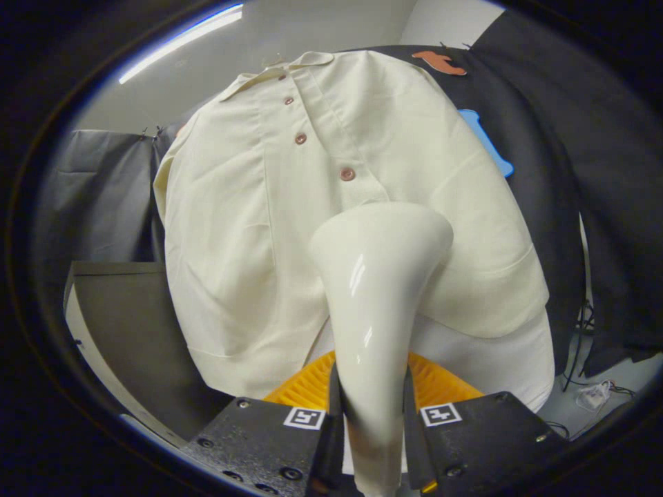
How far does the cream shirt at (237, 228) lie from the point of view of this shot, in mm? about 208 mm
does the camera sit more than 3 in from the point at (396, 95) yes
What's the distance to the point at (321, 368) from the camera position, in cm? about 11.1 cm
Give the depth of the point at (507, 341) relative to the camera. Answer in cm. about 12.6 cm
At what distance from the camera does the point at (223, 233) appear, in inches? about 8.4 in
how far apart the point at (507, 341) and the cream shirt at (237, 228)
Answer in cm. about 26.9 cm
